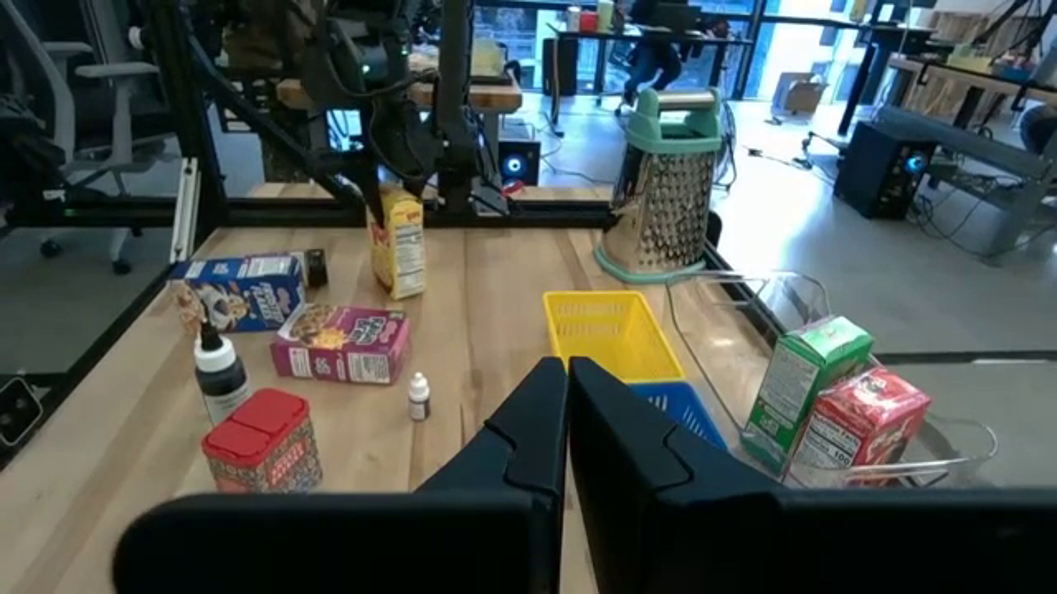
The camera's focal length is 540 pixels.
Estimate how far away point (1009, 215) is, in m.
2.52
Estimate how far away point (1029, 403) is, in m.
1.91
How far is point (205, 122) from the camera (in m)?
0.74
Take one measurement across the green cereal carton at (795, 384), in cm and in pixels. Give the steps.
Physical span ≈ 14.2 cm
Edge pixels: (746, 449), (846, 320)
Span in the image = sqrt((846 - 746)^2 + (449 - 320)^2) = 163 px
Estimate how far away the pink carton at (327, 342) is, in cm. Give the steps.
Physical span ≈ 12.3 cm
Edge pixels: (278, 338), (407, 349)
Span in the image = sqrt((407 - 278)^2 + (349 - 338)^2) = 129 px
Distance = focal length * physical span / span in the image = 540 * 12.3 / 129 = 51.5 cm
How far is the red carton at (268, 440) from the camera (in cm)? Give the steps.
Physical span ≈ 7.5 cm
Edge pixels: (202, 443), (314, 439)
Span in the image = sqrt((314 - 202)^2 + (443 - 439)^2) = 112 px
Distance = focal length * physical span / span in the image = 540 * 7.5 / 112 = 36.2 cm
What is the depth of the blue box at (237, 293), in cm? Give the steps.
Physical span ≈ 7.9 cm
Edge pixels: (235, 258), (240, 331)
Span in the image = sqrt((240 - 235)^2 + (331 - 258)^2) = 73 px
Distance = focal length * physical span / span in the image = 540 * 7.9 / 73 = 58.4 cm
